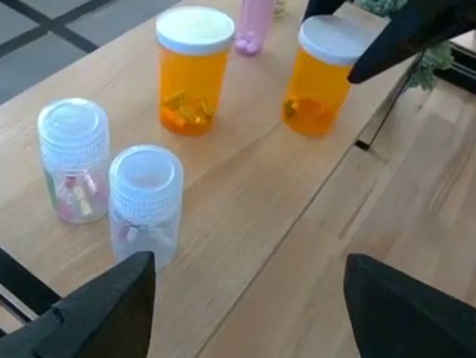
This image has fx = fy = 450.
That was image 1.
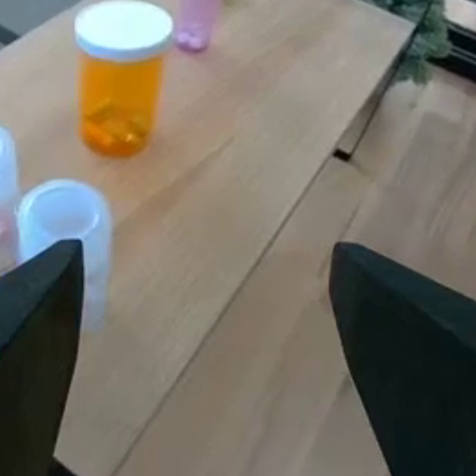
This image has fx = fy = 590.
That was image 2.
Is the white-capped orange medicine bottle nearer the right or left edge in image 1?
right
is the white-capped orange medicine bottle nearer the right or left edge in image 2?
left
